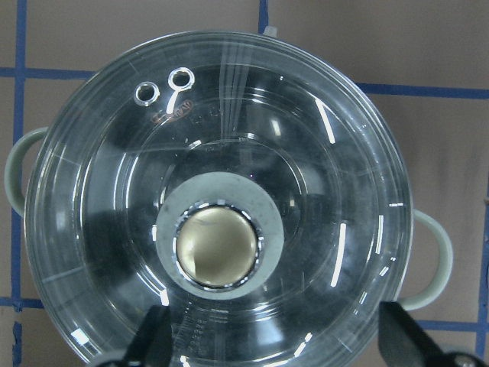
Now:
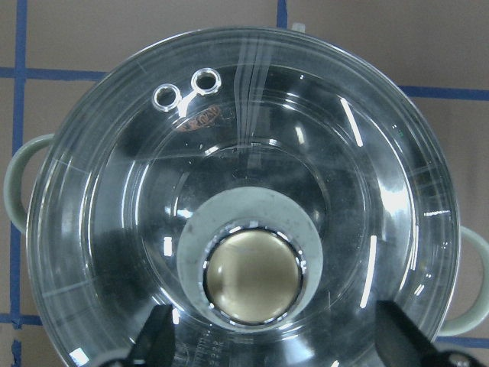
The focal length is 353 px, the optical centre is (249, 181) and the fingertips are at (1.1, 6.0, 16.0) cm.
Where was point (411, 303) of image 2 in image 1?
[375, 282]
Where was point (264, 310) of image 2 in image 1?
[227, 275]
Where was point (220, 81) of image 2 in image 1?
[193, 79]
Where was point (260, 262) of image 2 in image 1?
[223, 234]
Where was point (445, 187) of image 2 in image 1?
[403, 181]
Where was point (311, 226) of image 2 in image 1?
[273, 207]
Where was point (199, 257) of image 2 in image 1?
[172, 232]
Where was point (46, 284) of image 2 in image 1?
[45, 269]
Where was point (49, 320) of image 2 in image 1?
[50, 304]
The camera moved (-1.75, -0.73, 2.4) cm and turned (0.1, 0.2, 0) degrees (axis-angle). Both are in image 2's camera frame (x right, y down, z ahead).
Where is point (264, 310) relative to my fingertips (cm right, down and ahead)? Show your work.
Match in image 1: (227, 275)
Lens distortion: small
With the camera's turn undone = (227, 275) rotated by (-0.1, -0.2, 0) degrees = (226, 276)
Disparity in x = 226 - 264 = -38 px
Pixels from centre = 226 - 249 = -23 px
Depth = (focal length * move right - pixels from centre * move ahead) / disparity = (353 * (-1.75) - (-23) * 2.4) / (-38) = (-617.75 - (-55.2)) / (-38) = -562.55 / (-38) = 14.8 cm
Right of the camera = (x - centre x) * depth / focal length = (264 - 249) * 14.8 / 353 = 0.6 cm
Down from the camera = (y - centre y) * depth / focal length = (310 - 181) * 14.8 / 353 = 5.4 cm
From the fingertips = (right, down, depth) - fingertips = (0.6, 5.4, 14.8) - (1.1, 6.0, 16.0) = (-0.5, -0.6, -1.2) cm
Would the fingertips close on that exact spot? yes
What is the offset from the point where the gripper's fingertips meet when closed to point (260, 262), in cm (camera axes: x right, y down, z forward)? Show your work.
Match in image 1: (223, 234)
Lens distortion: small
With the camera's turn undone = (223, 234) rotated by (-0.1, -0.2, 0) degrees = (222, 235)
Disparity in x = 222 - 260 = -38 px
Pixels from centre = 222 - 249 = -27 px
Depth = (focal length * move right - pixels from centre * move ahead) / disparity = (353 * (-1.75) - (-27) * 2.4) / (-38) = (-617.75 - (-64.8)) / (-38) = -552.95 / (-38) = 14.6 cm
Right of the camera = (x - centre x) * depth / focal length = (260 - 249) * 14.6 / 353 = 0.5 cm
Down from the camera = (y - centre y) * depth / focal length = (262 - 181) * 14.6 / 353 = 3.4 cm
From the fingertips = (right, down, depth) - fingertips = (0.5, 3.4, 14.6) - (1.1, 6.0, 16.0) = (-0.6, -2.6, -1.4) cm
Would the fingertips close on that exact spot? no
